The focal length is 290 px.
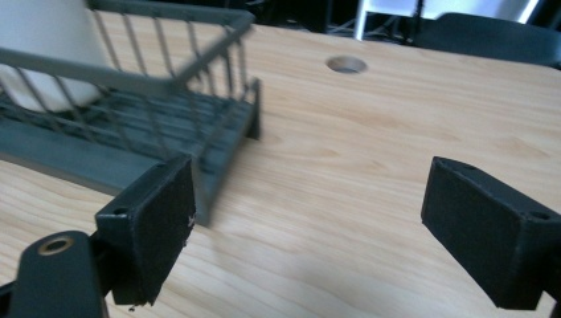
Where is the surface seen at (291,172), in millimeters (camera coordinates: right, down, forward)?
(9, 11, 221)

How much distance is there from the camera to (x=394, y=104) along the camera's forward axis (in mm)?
291

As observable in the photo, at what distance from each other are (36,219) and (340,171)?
0.21 m

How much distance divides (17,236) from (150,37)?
325mm

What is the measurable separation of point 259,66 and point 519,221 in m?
0.32

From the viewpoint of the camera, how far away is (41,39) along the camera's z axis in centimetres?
16.5

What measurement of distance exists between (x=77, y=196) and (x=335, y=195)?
18.4cm

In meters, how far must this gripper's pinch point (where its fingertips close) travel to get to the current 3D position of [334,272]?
0.08

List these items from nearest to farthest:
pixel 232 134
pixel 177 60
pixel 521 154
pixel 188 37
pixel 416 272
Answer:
pixel 416 272
pixel 232 134
pixel 521 154
pixel 177 60
pixel 188 37

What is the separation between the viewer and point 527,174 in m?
0.22

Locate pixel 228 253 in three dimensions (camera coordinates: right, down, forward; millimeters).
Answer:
(-31, 57, 173)

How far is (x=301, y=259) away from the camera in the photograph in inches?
6.73

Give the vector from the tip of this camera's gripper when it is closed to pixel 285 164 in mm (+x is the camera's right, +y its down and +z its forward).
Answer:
(-5, -2, 115)

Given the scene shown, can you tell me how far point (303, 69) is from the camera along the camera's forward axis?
34.5cm

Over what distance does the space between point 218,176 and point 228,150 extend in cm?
2.0

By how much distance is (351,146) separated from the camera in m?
0.24

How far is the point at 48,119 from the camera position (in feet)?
0.73

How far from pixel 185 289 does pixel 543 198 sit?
9.74 inches

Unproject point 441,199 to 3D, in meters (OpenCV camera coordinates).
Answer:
(0.048, 0.012, 0.086)

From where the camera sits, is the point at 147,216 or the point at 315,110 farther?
the point at 315,110

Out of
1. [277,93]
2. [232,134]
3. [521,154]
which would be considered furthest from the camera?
[277,93]

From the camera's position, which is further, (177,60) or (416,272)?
(177,60)

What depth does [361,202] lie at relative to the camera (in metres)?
0.20

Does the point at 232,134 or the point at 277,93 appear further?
the point at 277,93

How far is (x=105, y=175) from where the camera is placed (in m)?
0.20

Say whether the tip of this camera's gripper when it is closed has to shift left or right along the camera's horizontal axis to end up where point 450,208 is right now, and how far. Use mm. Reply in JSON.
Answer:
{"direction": "right", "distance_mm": 40}

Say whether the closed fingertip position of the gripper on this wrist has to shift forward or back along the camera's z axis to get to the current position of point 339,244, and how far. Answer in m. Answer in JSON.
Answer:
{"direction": "forward", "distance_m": 0.065}
